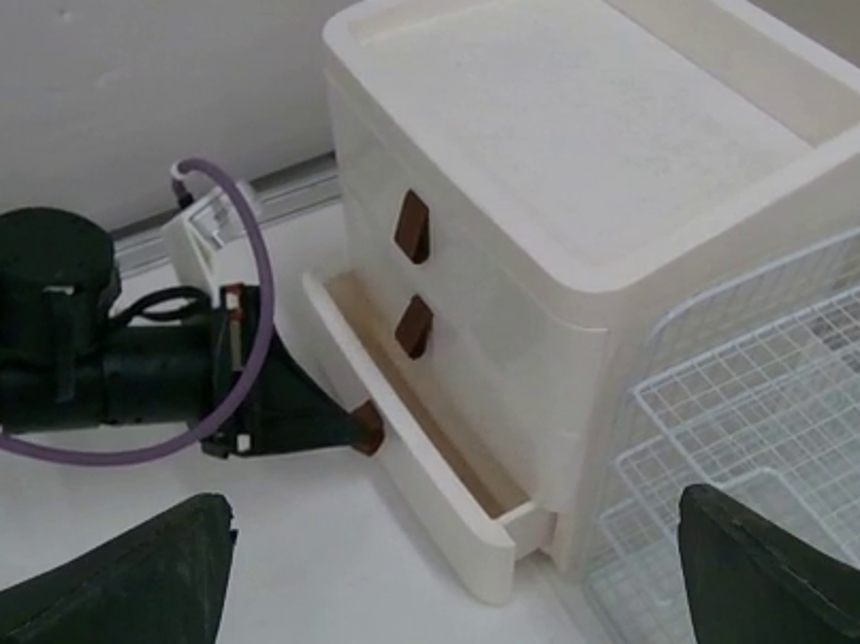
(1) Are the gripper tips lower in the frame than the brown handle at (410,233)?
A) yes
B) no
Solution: A
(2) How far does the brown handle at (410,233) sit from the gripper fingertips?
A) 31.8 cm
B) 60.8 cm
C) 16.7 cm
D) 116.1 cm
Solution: A
